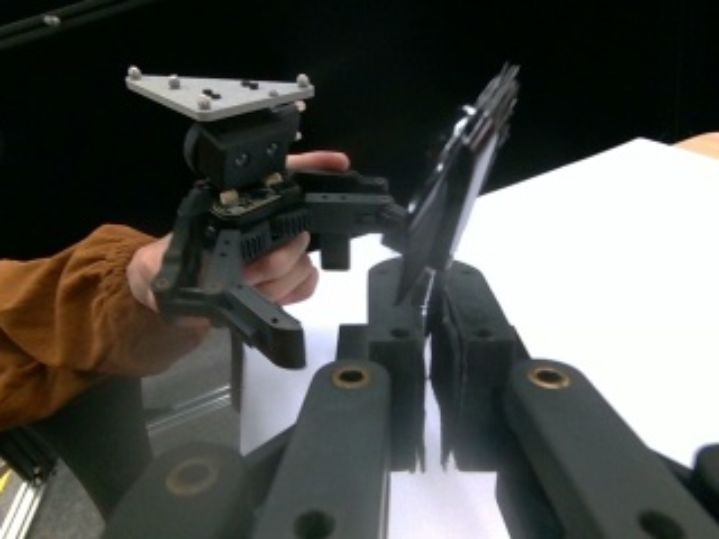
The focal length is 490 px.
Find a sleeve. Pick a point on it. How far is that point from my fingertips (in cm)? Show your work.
Where the fingertips would meet: at (415, 296), depth ≈ 11.2 cm
Sleeve: at (19, 329), depth ≈ 32.4 cm
Ahead = object depth − fingertip depth = 32.4 − 11.2 = 21.2 cm
Right of the fingertips ≈ -24.8 cm
Down from the fingertips ≈ 3.4 cm
Straight-line distance = √(ahead² + right² + down²) = √(21.2² + (-24.8)² + 3.4²) = 32.8 cm
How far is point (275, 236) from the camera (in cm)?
26.3
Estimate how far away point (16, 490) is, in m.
1.342
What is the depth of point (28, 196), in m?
0.839
